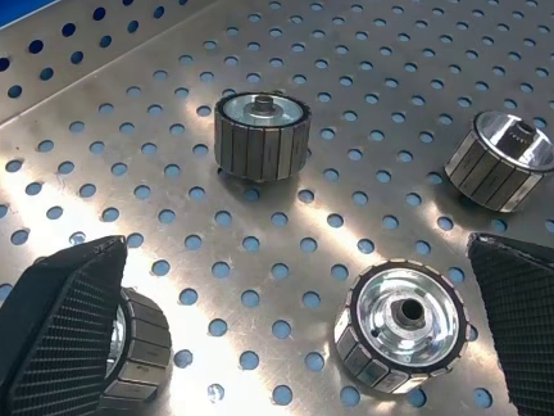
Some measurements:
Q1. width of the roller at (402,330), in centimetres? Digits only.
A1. 3.7

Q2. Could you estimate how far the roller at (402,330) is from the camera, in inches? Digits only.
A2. 6.3

